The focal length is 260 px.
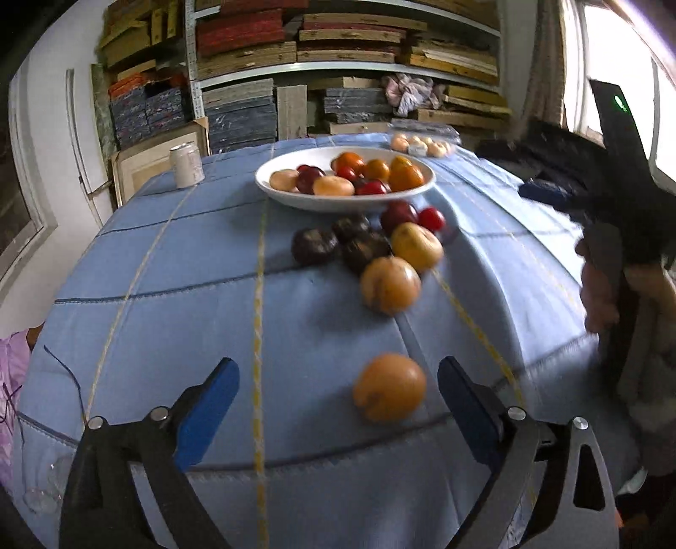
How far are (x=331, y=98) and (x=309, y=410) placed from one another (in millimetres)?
1517

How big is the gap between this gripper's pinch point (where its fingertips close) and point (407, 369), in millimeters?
38

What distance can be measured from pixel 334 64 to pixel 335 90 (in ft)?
0.533

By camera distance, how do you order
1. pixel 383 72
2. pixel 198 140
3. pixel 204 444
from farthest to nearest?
pixel 383 72, pixel 198 140, pixel 204 444

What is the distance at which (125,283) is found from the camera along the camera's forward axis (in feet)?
0.753

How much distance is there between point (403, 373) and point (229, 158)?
0.676 meters

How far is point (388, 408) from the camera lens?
0.124 m

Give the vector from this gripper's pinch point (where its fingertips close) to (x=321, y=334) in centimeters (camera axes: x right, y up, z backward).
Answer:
(-1.3, 0.1, -5.5)

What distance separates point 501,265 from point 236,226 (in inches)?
12.33

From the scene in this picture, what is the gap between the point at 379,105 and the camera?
1227 millimetres

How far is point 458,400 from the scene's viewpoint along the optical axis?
0.087m

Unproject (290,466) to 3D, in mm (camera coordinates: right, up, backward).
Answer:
(-27, -98, -116)

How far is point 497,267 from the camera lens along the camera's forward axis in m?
0.236

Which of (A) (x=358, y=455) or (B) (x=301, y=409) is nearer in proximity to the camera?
(A) (x=358, y=455)

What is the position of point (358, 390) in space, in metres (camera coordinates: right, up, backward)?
(0.010, -0.057, -0.136)

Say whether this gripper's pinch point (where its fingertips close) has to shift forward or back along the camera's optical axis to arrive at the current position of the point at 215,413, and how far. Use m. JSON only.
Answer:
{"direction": "back", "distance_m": 0.047}

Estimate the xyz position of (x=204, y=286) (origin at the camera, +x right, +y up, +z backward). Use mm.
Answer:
(-129, 1, -226)

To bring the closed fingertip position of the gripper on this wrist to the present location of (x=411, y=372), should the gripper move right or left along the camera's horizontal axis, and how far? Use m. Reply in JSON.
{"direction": "right", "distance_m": 0.039}

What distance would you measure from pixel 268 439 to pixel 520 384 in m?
0.169

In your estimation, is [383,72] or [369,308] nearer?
[369,308]

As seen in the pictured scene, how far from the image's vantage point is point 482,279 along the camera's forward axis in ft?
0.712

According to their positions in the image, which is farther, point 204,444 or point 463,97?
point 463,97

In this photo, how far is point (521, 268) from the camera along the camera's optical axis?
23.5 centimetres

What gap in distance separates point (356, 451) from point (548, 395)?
5.65 inches

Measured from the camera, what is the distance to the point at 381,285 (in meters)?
0.179

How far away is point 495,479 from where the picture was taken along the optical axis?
0.133 ft

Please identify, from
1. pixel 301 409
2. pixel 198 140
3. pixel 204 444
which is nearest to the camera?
pixel 204 444
